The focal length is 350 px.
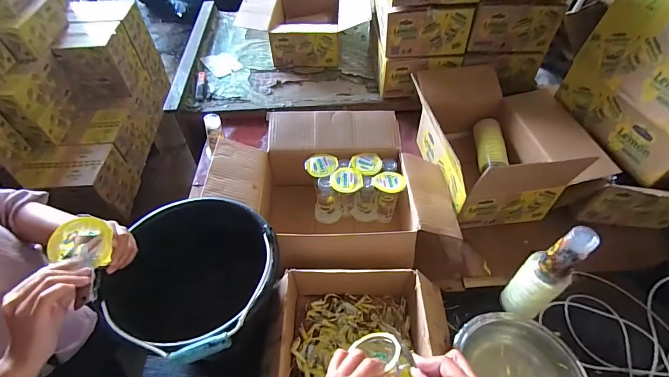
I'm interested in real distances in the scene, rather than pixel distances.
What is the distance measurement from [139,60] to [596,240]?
2.016 metres

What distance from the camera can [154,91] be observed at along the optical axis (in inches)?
75.12

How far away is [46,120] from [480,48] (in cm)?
166.7

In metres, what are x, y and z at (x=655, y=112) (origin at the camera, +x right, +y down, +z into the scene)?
(0.652, -0.154, 0.707)

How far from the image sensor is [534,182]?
2.645 ft

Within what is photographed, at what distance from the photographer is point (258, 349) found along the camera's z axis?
0.681 metres

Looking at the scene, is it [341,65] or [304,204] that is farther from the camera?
[341,65]

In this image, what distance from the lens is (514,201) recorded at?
0.818 m

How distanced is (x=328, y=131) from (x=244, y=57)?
62.1 centimetres

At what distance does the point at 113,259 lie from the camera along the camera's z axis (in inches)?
19.35

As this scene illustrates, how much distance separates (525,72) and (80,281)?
3.942ft

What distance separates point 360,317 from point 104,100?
176.2cm

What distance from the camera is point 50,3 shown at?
5.086 feet

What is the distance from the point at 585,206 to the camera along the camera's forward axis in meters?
0.833

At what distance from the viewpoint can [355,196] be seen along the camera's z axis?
0.835 m

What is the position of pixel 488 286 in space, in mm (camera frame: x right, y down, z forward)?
(351, 223, 792)

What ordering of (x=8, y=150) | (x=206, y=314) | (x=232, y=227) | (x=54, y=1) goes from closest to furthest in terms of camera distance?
(x=206, y=314), (x=232, y=227), (x=8, y=150), (x=54, y=1)

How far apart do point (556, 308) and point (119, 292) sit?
33.12 inches

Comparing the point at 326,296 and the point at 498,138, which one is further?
the point at 498,138

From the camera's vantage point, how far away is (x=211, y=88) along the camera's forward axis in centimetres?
119.3

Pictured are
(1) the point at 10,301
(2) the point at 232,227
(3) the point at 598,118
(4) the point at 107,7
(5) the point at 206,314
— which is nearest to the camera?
(1) the point at 10,301

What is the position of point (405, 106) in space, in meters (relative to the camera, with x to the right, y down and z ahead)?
(0.230, -0.264, 1.128)

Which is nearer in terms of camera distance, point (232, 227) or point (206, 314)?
point (206, 314)
